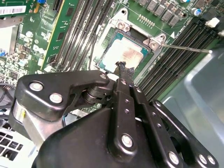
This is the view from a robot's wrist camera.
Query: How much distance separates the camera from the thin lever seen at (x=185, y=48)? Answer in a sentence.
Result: It's 128 mm away.
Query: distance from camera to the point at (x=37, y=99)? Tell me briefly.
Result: 64 mm, roughly.
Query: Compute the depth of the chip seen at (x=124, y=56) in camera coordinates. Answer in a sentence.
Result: I'd say 178 mm.
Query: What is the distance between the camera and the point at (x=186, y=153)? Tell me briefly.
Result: 87 mm, roughly.
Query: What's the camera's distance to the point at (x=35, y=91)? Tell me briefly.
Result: 66 mm.
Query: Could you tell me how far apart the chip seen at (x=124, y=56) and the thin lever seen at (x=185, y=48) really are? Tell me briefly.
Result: roughly 73 mm
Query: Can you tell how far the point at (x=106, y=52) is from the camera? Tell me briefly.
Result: 178 mm from the camera.
